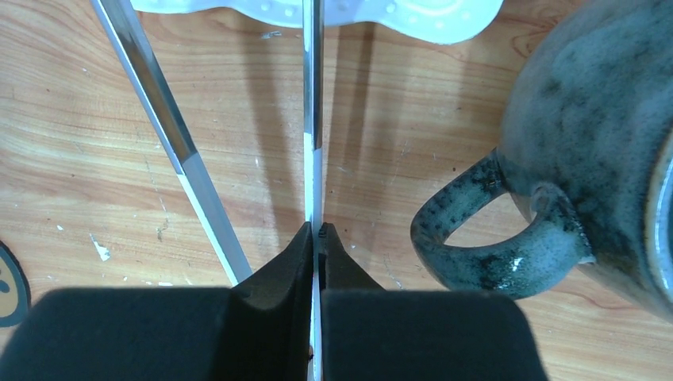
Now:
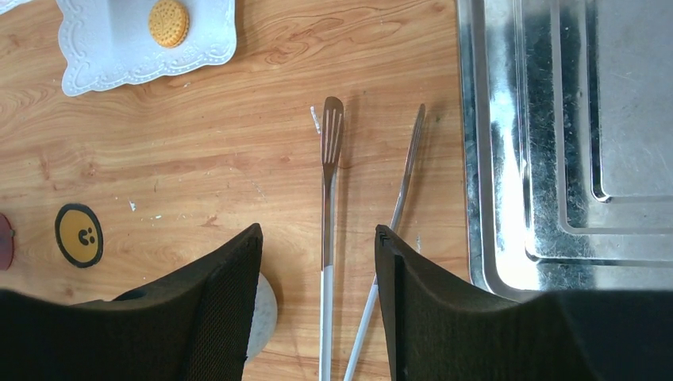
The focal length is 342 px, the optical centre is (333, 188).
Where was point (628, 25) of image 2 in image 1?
out of view
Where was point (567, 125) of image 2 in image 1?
out of view
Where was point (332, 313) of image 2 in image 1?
out of view
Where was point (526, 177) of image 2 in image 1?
out of view
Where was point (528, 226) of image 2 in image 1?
out of view
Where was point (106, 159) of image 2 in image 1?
[27, 146]
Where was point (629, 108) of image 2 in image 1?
out of view
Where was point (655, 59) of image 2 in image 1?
out of view
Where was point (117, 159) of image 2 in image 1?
[60, 155]
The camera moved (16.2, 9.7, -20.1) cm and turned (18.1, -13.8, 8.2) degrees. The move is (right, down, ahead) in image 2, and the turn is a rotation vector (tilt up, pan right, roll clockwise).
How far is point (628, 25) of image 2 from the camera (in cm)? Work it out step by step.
In image 1: out of view, so can't triangulate
Depth ≈ 22.8 cm
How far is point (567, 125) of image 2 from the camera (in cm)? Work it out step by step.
In image 1: out of view, so can't triangulate
Depth ≈ 24.3 cm
